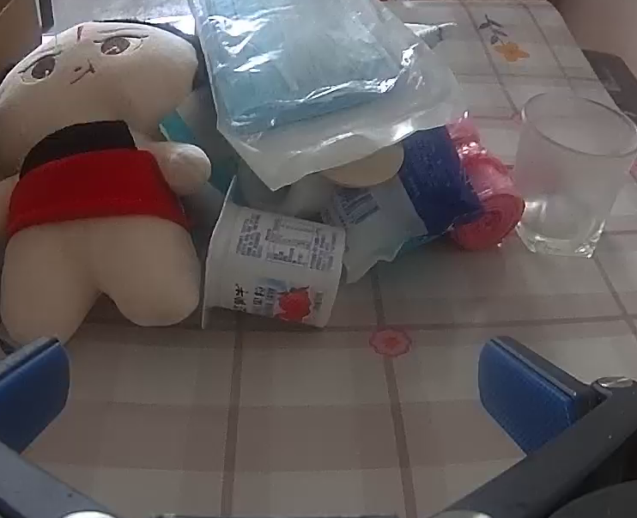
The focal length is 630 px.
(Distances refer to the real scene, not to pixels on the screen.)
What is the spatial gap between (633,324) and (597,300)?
0.026 m

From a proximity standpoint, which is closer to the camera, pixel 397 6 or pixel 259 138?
pixel 259 138

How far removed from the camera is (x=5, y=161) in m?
0.319

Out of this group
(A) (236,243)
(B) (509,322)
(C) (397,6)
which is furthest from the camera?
(C) (397,6)

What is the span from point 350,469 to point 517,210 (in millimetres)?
183

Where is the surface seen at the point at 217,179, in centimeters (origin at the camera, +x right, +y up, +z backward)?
(-5.1, 4.0, -32.5)

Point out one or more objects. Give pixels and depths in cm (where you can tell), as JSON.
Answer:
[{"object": "glass tumbler", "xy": [573, 172]}, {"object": "red roll", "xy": [488, 198], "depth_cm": 34.6}, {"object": "yogurt cup", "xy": [273, 266], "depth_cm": 28.8}]

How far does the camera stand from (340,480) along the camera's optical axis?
0.804 feet

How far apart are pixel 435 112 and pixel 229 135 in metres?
0.100

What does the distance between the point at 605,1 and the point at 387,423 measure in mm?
830

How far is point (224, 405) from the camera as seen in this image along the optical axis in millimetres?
275

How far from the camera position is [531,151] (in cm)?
34.0

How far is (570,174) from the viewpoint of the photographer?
1.079 ft

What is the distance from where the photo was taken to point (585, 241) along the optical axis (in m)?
0.362

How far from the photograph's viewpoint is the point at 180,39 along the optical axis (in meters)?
0.352

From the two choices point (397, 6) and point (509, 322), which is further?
point (397, 6)

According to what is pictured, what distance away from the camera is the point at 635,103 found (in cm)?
52.8

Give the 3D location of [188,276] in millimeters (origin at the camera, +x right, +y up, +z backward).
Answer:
(-58, -8, -284)
